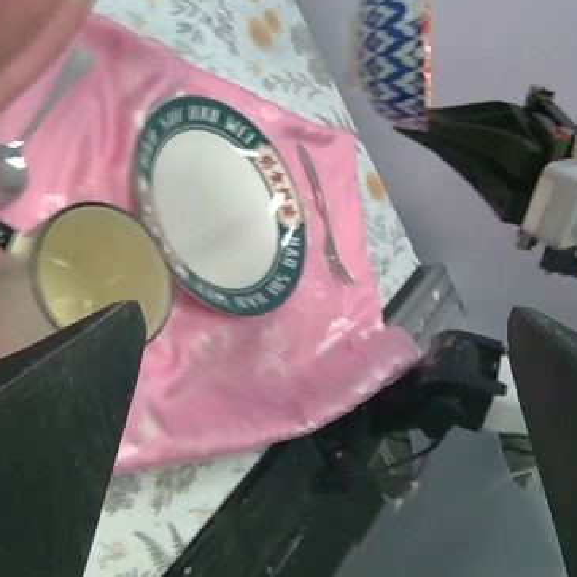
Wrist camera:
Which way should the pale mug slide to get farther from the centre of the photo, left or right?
left
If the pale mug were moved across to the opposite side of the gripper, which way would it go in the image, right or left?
right
